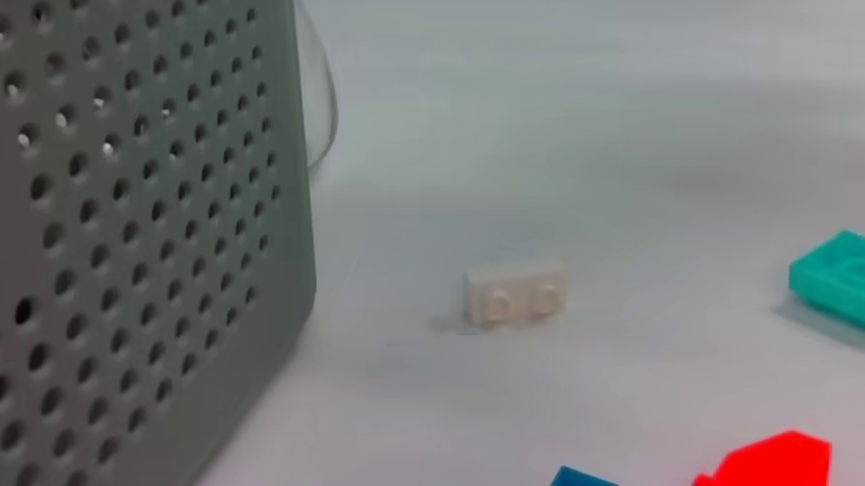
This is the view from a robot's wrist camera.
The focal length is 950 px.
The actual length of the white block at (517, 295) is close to 1.3 in.
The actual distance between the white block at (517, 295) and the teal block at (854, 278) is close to 4.0 in.
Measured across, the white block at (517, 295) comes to 0.7 in.
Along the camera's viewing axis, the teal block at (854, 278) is 11.5 in out.
